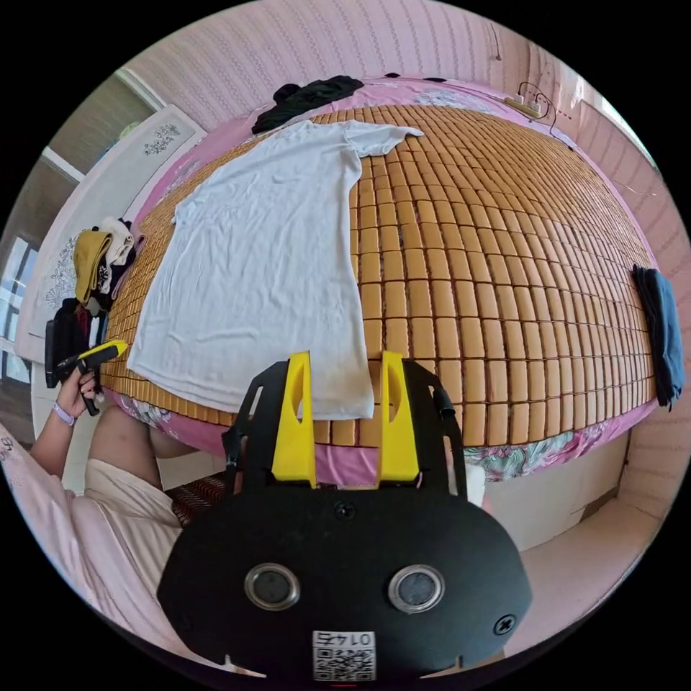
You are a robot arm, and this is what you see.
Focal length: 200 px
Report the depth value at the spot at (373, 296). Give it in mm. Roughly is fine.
182 mm
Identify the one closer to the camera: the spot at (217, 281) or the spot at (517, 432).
the spot at (517, 432)
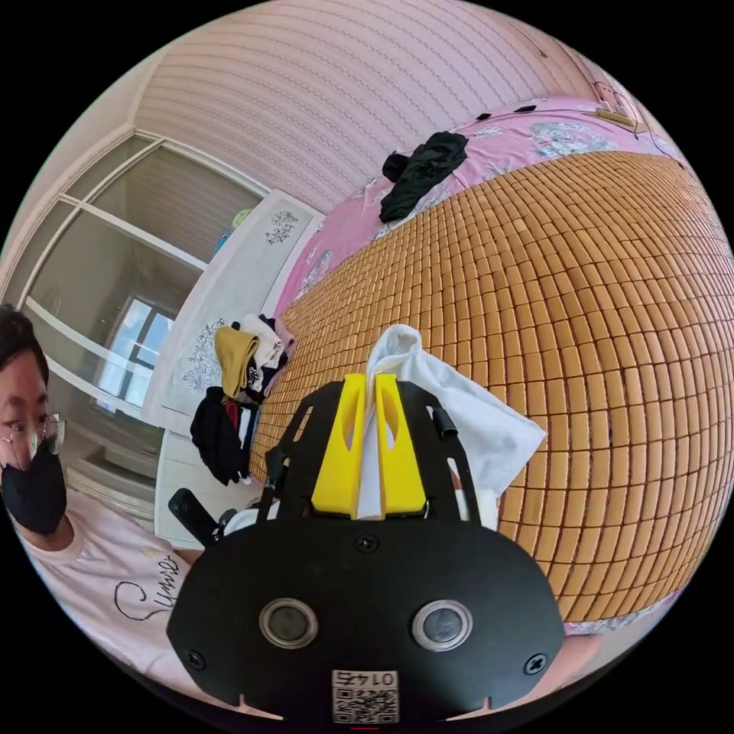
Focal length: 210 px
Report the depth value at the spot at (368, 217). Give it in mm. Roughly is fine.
754 mm
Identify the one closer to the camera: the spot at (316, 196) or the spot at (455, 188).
the spot at (455, 188)
